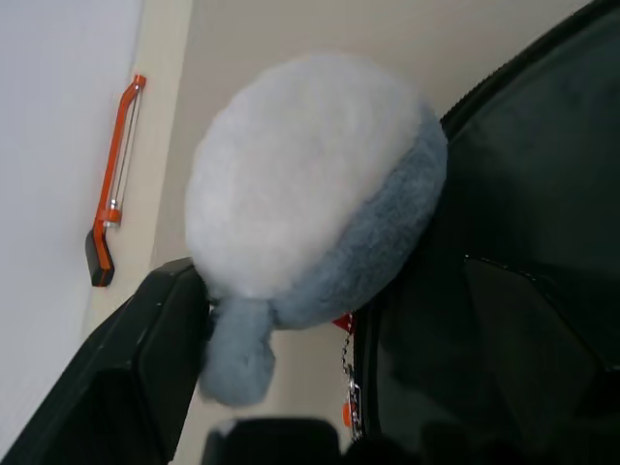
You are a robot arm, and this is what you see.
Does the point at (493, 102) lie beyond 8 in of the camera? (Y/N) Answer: N
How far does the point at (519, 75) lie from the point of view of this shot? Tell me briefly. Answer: Close to 4.1 in.
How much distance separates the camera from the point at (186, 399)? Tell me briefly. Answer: It's about 3.0 in away.
